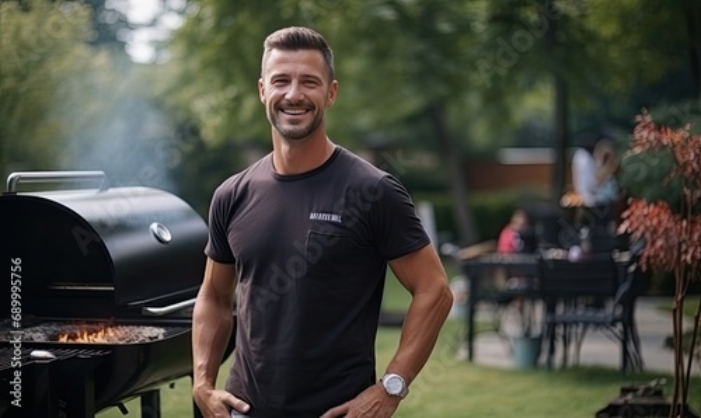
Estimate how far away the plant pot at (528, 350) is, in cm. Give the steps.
Opposite edges: (527, 335), (527, 368)
Physical size ≈ 28.5 cm
Size in the image = 368 − 335 = 33 px
Focal length ≈ 1200 px
Distance from the camera = focal length × physical size / size in the image = 1200 × 28.5 / 33 = 1036.4 cm
